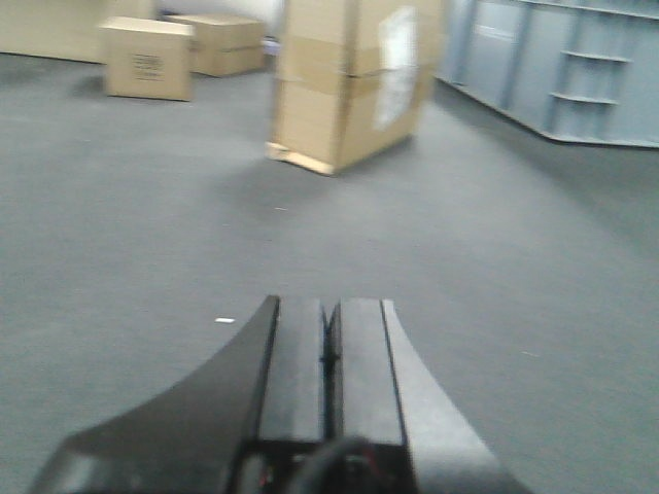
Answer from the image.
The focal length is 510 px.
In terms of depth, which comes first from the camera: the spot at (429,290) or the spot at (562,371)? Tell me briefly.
The closer one is the spot at (562,371).

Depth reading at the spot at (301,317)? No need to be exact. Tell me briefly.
Roughly 0.11 metres.

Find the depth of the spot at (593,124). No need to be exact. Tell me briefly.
It's roughly 0.85 metres from the lens.

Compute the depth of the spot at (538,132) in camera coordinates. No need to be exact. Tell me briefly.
0.88 metres from the camera.

